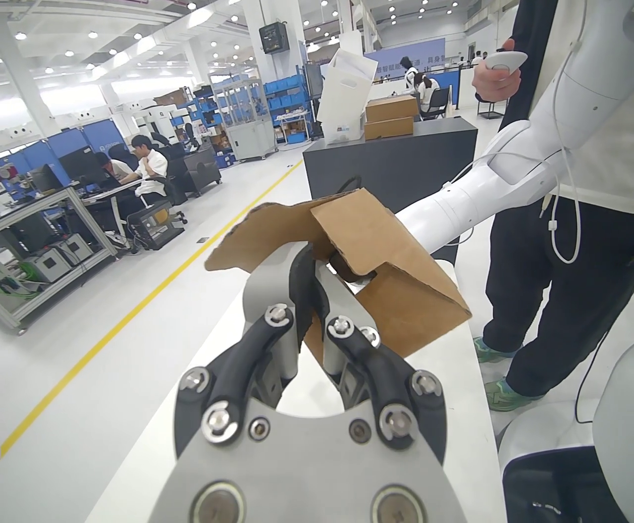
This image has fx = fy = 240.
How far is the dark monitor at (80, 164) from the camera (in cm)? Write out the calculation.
Real size: about 35.5 cm
Opposite edges: (73, 151), (91, 184)
Apparent size = sqrt((91 - 73)^2 + (184 - 151)^2) = 38 px
Depth = focal length * real size / apparent size = 240 * 35.5 / 38 = 224.2 cm
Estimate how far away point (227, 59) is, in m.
5.842
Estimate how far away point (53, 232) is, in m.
2.391
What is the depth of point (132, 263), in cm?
255.4
